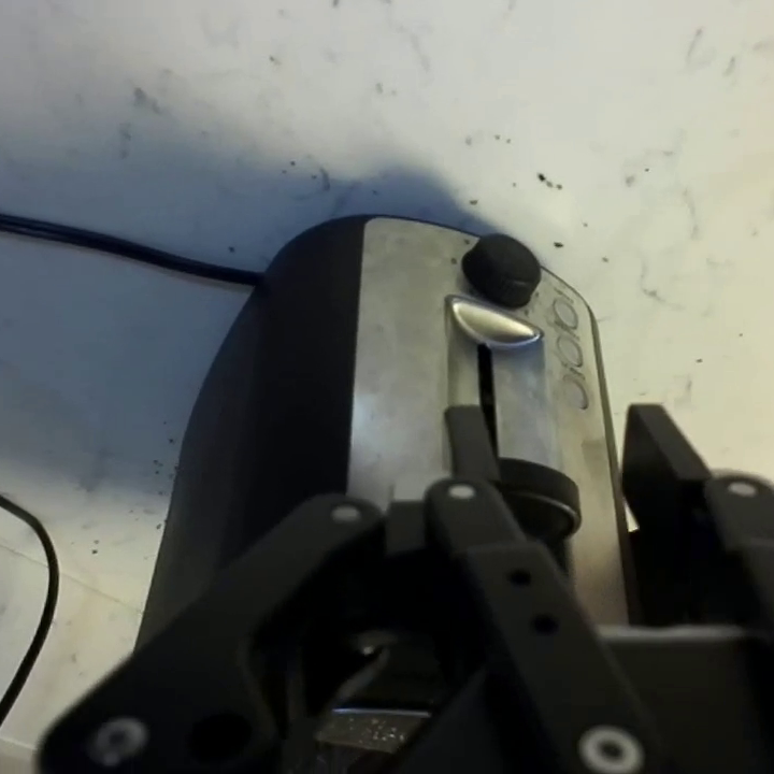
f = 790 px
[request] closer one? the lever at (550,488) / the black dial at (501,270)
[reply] the lever
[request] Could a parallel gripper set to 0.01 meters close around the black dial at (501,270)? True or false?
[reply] false
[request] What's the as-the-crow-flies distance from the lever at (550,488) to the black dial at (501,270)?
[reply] 9 centimeters
